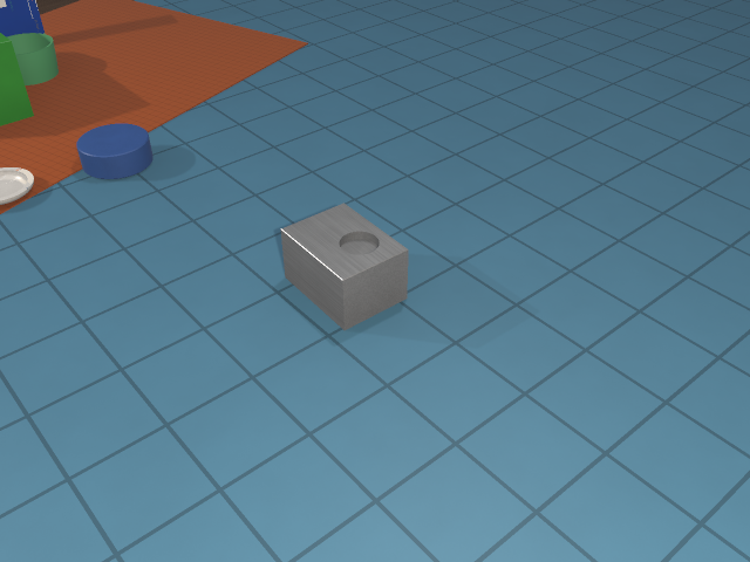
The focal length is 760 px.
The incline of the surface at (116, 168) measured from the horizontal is 90°.
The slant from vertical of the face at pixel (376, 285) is 0°.
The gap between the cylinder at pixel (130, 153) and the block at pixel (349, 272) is 19.5 centimeters.
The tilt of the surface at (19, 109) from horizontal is 90°.
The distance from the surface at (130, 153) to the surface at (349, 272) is 26.3 centimeters.
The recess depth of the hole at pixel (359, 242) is 0.6 centimeters.
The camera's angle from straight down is 51°.
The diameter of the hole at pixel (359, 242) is 2.6 centimeters.
